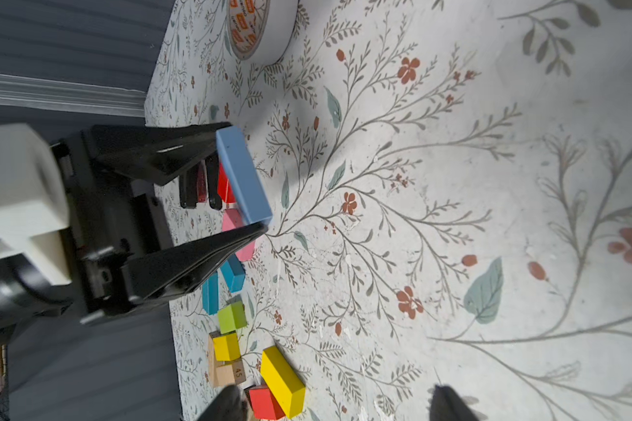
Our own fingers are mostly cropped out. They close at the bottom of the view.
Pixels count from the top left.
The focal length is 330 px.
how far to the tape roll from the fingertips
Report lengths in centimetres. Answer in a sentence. I estimate 25.8 cm.
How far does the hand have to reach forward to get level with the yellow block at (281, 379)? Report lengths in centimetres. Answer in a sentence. That'd be 15.1 cm.
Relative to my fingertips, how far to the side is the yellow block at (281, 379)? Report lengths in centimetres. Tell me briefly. Estimate: 5.7 cm to the left.
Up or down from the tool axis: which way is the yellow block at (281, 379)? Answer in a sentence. It's down.
